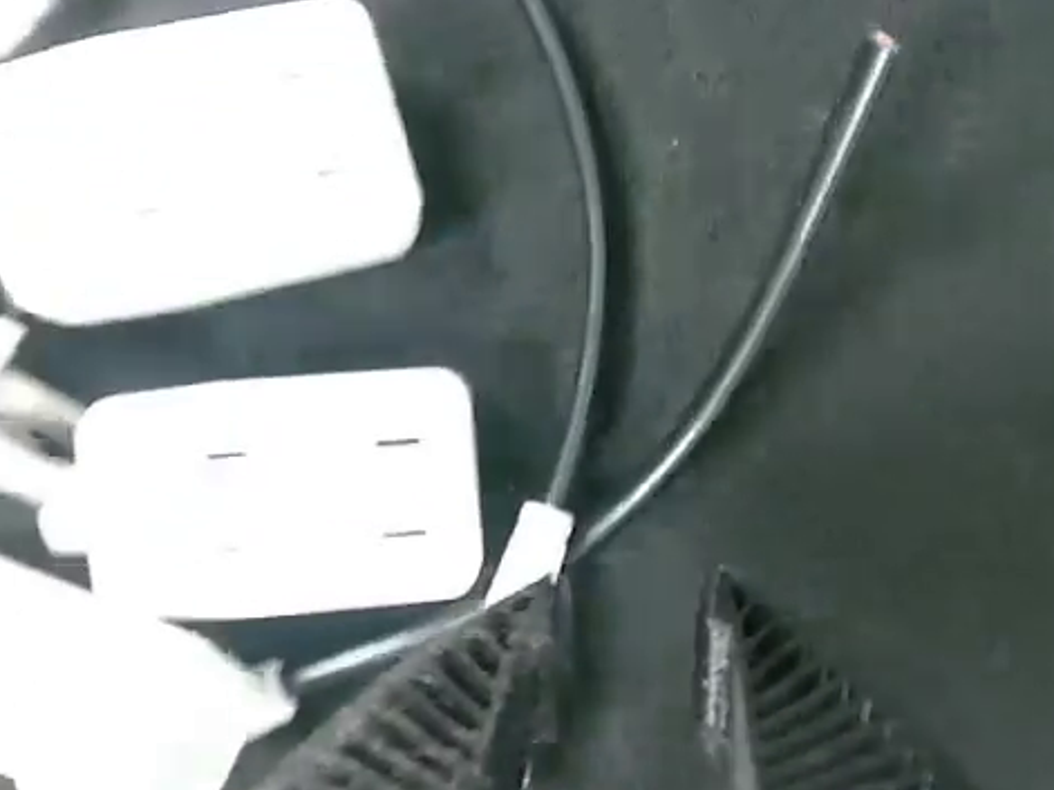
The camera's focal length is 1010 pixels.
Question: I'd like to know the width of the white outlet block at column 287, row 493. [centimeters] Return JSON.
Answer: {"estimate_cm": 3.2}

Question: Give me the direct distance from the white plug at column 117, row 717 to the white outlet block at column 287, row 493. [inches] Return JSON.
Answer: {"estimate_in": 1.4}

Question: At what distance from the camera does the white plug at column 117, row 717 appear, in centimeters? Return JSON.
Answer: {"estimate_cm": 13.4}

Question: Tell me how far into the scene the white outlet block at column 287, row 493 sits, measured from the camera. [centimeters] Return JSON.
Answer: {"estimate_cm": 13.6}

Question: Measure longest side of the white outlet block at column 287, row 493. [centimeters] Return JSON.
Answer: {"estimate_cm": 5.9}

